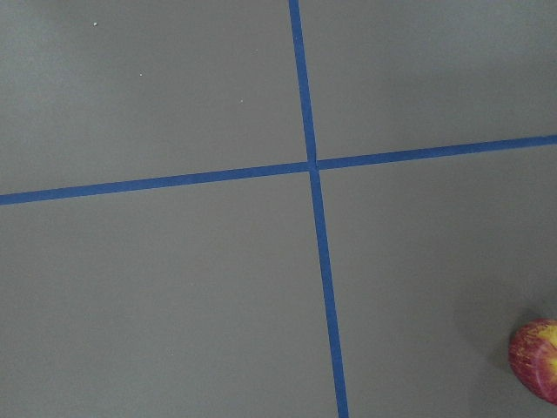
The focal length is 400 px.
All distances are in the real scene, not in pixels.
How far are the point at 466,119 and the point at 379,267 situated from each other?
0.562 feet

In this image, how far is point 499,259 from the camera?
0.40 metres

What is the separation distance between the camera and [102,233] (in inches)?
15.47

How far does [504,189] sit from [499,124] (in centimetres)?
6.5

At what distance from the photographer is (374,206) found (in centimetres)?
39.8

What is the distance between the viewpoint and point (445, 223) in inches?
15.71

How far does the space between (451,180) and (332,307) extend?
6.78 inches

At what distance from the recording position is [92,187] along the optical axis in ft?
1.29

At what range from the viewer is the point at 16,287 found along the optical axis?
15.36 inches

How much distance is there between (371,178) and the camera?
0.40 m

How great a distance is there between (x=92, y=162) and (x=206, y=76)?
5.50 inches

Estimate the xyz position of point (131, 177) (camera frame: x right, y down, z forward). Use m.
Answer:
(-0.143, -0.033, 0.395)

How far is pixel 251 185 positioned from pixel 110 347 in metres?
0.21

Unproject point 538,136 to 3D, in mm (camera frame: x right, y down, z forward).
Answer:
(260, -75, 403)

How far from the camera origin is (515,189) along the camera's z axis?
15.78 inches

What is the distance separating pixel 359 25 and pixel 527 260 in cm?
28.7

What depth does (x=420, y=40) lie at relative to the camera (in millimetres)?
402

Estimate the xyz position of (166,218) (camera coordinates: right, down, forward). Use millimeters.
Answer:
(-109, 7, 395)
